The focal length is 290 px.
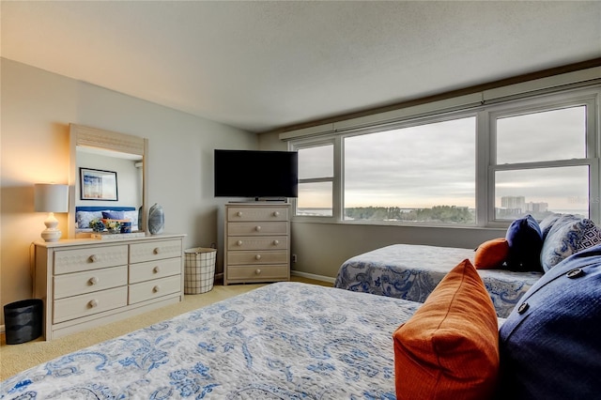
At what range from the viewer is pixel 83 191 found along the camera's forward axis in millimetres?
2902

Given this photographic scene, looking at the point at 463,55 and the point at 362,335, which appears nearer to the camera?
the point at 362,335

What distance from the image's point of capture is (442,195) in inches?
132

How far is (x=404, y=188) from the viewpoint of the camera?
12.0 ft

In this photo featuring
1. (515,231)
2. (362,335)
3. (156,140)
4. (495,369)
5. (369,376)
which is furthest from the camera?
(156,140)

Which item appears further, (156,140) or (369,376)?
(156,140)

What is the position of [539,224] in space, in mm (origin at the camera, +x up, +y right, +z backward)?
(-202, 1940, -2330)

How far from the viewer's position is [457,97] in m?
3.10

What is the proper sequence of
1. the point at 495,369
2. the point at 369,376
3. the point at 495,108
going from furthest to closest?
the point at 495,108 → the point at 369,376 → the point at 495,369

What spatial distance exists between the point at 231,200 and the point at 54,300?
99.8 inches

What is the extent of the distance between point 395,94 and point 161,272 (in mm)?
3276

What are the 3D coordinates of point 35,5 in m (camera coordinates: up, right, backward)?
(1.21, -1.65, -1.79)

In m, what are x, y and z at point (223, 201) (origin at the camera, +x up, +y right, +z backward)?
(-0.02, -1.20, -4.45)

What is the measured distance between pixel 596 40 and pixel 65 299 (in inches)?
186

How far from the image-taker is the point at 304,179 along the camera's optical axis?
4.55 m

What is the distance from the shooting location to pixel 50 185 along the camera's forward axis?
2488 mm

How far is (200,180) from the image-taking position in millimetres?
4098

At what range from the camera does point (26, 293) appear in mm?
2590

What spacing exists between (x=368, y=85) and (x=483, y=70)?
105 cm

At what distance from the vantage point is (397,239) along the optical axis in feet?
11.6

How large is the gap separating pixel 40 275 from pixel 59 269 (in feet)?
0.70

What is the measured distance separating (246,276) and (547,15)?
3.89 metres
